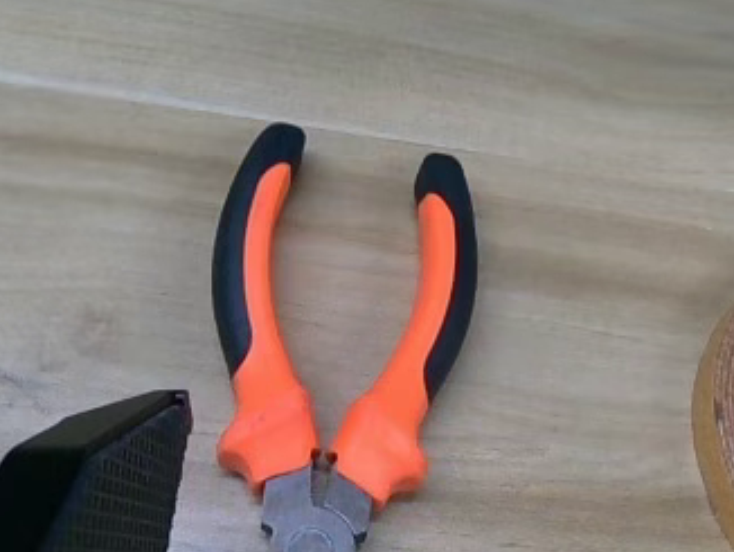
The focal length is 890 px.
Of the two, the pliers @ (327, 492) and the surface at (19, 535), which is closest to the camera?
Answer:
surface at (19, 535)
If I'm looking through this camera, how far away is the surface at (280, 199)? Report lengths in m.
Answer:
0.217
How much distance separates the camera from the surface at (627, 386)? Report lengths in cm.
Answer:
21.9
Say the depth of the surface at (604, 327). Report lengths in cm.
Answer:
22.6
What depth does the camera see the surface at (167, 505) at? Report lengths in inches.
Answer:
3.8
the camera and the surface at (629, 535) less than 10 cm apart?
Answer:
no
